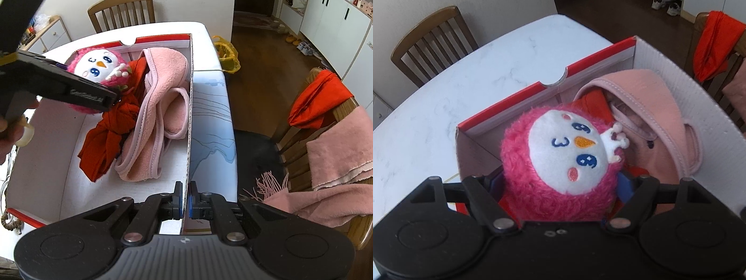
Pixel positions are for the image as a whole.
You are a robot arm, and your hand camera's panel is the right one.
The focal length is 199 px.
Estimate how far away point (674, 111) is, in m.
0.148
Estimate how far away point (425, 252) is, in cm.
3.7
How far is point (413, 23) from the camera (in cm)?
68.4
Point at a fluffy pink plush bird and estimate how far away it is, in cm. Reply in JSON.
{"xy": [564, 160], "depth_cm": 10.9}
